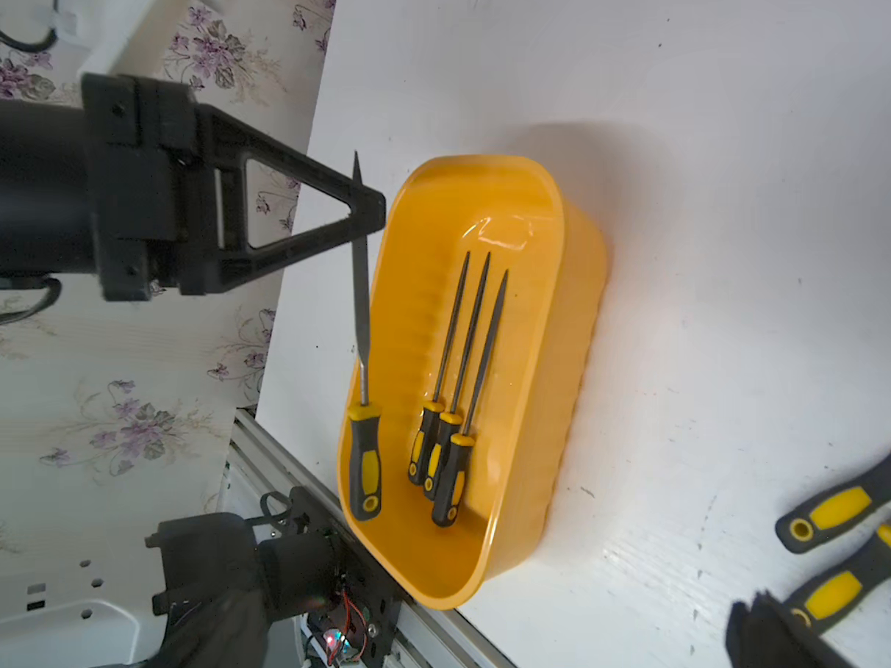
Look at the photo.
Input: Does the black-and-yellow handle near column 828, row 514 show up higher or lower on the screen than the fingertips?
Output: higher
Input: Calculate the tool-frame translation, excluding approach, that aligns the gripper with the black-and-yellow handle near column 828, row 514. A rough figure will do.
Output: right: 138 millimeters; down: 62 millimeters
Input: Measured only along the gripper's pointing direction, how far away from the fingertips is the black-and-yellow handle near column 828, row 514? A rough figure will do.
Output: approximately 89 millimeters
